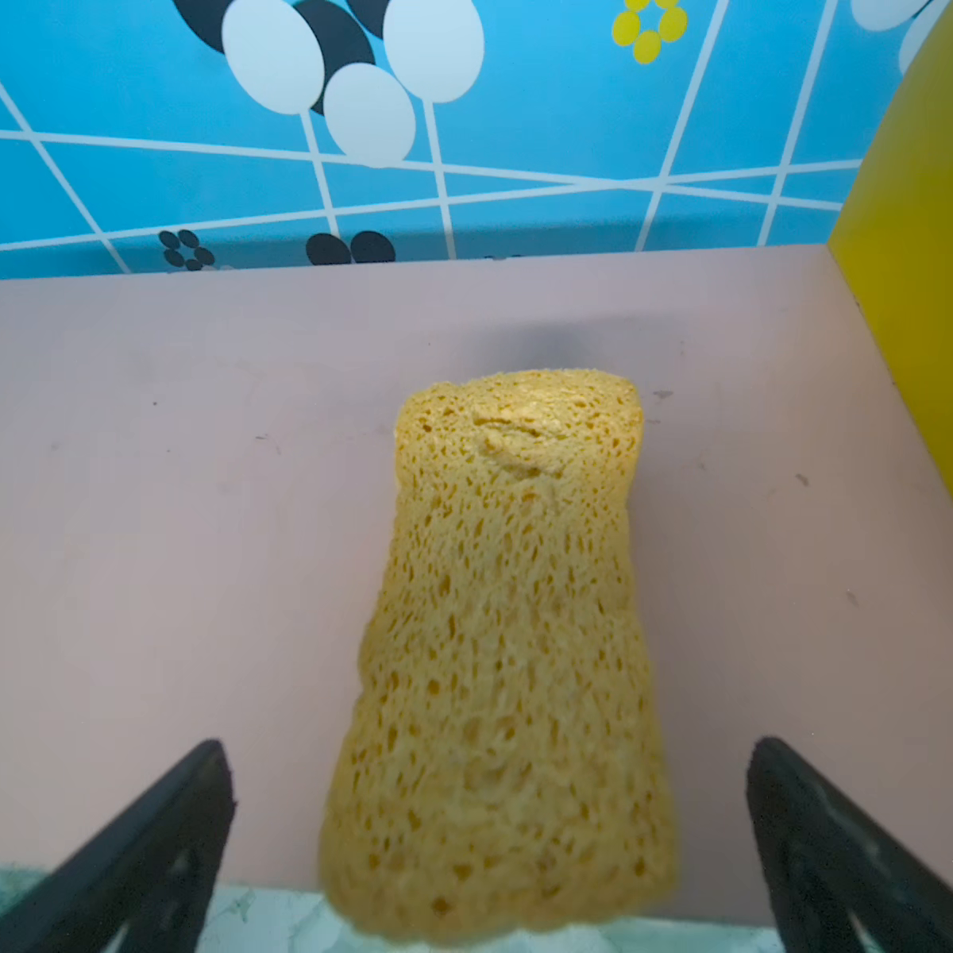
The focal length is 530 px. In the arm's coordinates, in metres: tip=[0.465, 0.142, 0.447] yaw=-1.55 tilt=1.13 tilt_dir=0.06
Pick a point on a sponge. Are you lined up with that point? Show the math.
Sponge: pixel (501, 802)
Spot straight below the gripper: (475, 771)
Gap right in the image ≈ 0.005 m
Gap up in the image ≈ -0.004 m
Image right, in the arm's axes = (cos(yaw), sin(yaw)) = (cos(-1.55), sin(-1.55)) = (0.021, -1.000)
Image up, in the arm's axes = (-sin(yaw), cos(yaw)) = (1.000, 0.021)
Move = gap right * image right + gap up * image up = 0.005 * (0.021, -1.000) + (-0.004) * (1.000, 0.021) = (-0.004, -0.005) m
New position = tip + move = (0.465, 0.142) + (-0.004, -0.005) = (0.461, 0.137) m
Length of the move = sqrt((-0.004)^2 + (-0.005)^2) = 0.006 m
Lined up (within 0.02 m)? 0.006 < 0.02, so yes
